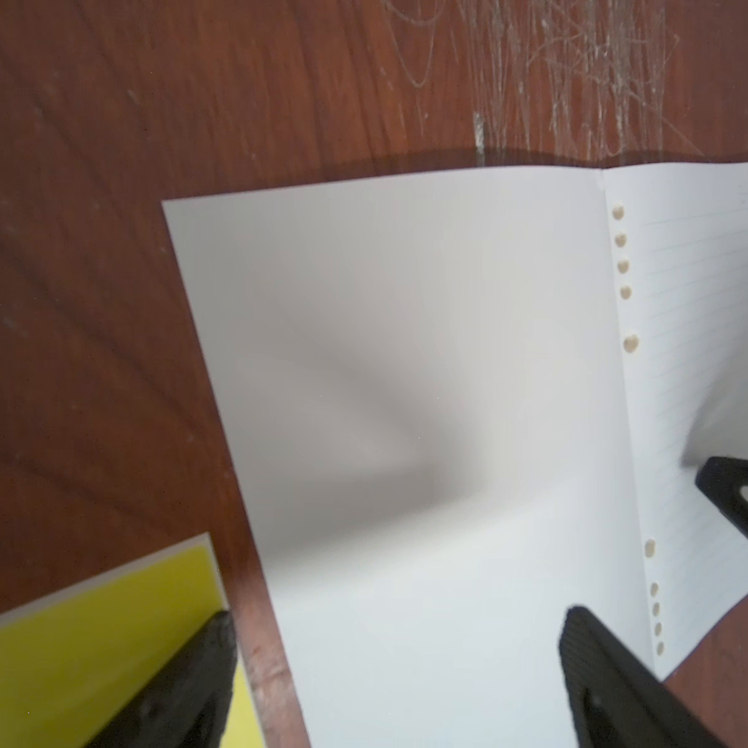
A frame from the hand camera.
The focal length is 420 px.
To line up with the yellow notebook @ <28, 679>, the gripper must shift left.
